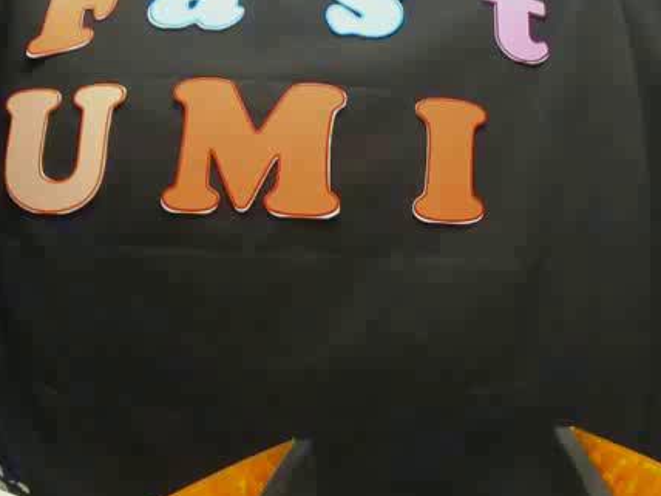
Query: Find the depth of the black cloth wall at x=386, y=343. In centimeters, please. A rough figure will do. Answer in JSON.
Result: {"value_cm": 114}
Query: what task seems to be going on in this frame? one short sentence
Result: No clear task is visible; the gripper is just facing a dark surface with cut-out letters on it and isn't holding anything in view.
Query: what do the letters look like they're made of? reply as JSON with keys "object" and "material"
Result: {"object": "letters", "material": "paper or thin card"}
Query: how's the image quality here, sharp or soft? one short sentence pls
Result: It's a bit soft and low-res, but the large shapes are still easy to make out.
